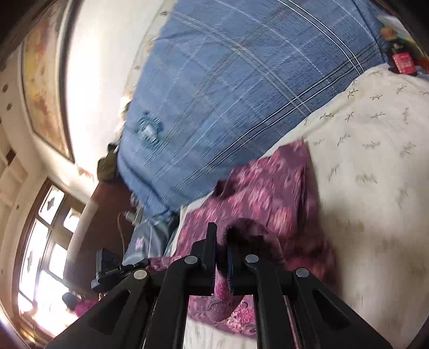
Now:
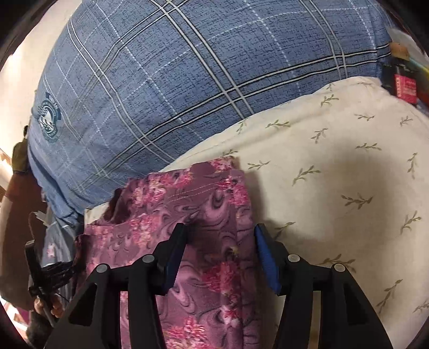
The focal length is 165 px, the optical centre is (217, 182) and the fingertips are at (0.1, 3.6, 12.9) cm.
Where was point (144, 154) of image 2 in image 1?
[242, 150]
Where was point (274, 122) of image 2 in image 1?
[323, 115]
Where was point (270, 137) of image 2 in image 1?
[323, 124]
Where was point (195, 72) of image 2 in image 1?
[270, 91]
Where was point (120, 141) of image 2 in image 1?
[223, 142]
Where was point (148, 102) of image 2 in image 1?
[243, 113]
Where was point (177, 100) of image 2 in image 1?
[263, 110]
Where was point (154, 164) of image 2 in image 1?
[249, 157]
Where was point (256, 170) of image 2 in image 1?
[317, 145]
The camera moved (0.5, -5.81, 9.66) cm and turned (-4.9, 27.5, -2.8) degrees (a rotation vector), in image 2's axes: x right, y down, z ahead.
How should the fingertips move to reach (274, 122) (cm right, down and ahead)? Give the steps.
In image 1: (323, 115)
Lens distortion: too large to triangulate
Estimated depth ≈ 14.5 cm
Right of the camera ≈ 5.6 cm
Down from the camera ≈ -5.8 cm
Offset = (right, down, depth) - fingertips = (5.6, -5.8, 14.5) - (0.1, 3.6, 12.9) = (5.5, -9.4, 1.6) cm
Between the fingers? no
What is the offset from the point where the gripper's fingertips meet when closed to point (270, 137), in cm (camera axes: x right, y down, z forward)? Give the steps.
In image 1: (323, 124)
Lens distortion: too large to triangulate
Estimated depth ≈ 14.8 cm
Right of the camera ≈ 5.1 cm
Down from the camera ≈ -4.4 cm
Offset = (right, down, depth) - fingertips = (5.1, -4.4, 14.8) - (0.1, 3.6, 12.9) = (5.0, -8.0, 1.9) cm
Between the fingers? no
